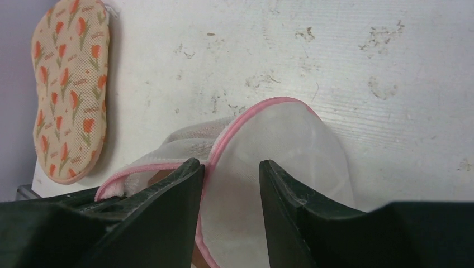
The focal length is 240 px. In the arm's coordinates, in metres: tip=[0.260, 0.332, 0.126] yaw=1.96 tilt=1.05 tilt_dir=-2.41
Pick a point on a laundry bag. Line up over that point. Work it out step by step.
Laundry bag: at (279, 132)
Spot straight below the gripper: (230, 163)
Offset right in the image ≈ 0.019 m
Offset up in the image ≈ 0.021 m
Image right, in the arm's axes = (cos(yaw), sin(yaw)) = (cos(1.96), sin(1.96)) = (-0.379, 0.925)
Image up, in the arm's axes = (-sin(yaw), cos(yaw)) = (-0.925, -0.379)
Move = offset right × image right + offset up × image up = 0.019 × (-0.379, 0.925) + 0.021 × (-0.925, -0.379) = (-0.027, 0.010) m
Goal = tip + move = (0.260, 0.332) + (-0.027, 0.010) = (0.233, 0.342) m
Length of the move = √((-0.027)² + 0.010²) = 0.029 m
Lined up before the move (within 0.02 m)? 0.029 ≥ 0.02, so no
